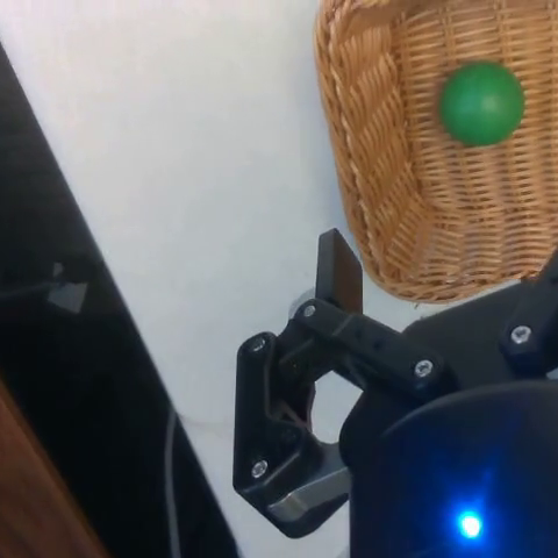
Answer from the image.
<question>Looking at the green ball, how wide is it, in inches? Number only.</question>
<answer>1.8</answer>
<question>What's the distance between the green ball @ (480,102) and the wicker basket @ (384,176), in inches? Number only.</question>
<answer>2.9</answer>
